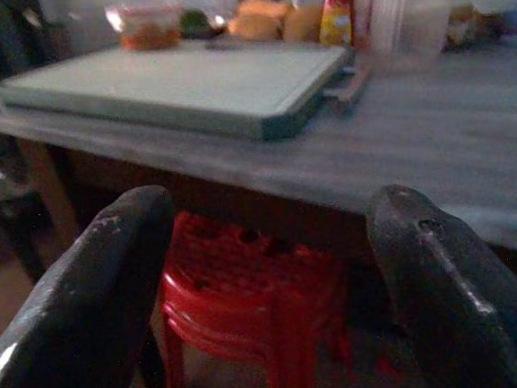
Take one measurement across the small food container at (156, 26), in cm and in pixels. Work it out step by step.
Actual size ≈ 9.8 cm
Edges: (113, 28), (180, 26)
Size in pixels = √((180 - 113)² + (28 - 26)²) = 67 px
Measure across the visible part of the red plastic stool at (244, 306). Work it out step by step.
Actual size ≈ 28.2 cm
Edges: (163, 303), (342, 310)
Size in pixels = √((342 - 163)² + (310 - 303)²) = 179 px
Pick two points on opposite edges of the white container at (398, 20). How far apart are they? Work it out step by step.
Actual size ≈ 9.1 cm
Edges: (372, 20), (447, 20)
Size in pixels = 447 - 372 = 75 px
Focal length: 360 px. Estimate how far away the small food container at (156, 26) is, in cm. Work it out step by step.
Depth = focal length · actual size / size in pixels = 360 · 9.8 / 67 = 52.7 cm
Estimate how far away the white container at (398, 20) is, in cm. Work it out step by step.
Depth = focal length · actual size / size in pixels = 360 · 9.1 / 75 = 43.7 cm
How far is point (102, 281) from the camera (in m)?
0.061
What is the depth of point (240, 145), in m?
0.304
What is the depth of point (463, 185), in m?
0.236
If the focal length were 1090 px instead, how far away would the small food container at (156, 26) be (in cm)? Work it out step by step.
Depth = focal length · actual size / size in pixels = 1090 · 9.8 / 67 = 159.4 cm
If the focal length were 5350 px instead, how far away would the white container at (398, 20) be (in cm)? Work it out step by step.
Depth = focal length · actual size / size in pixels = 5350 · 9.1 / 75 = 649.1 cm
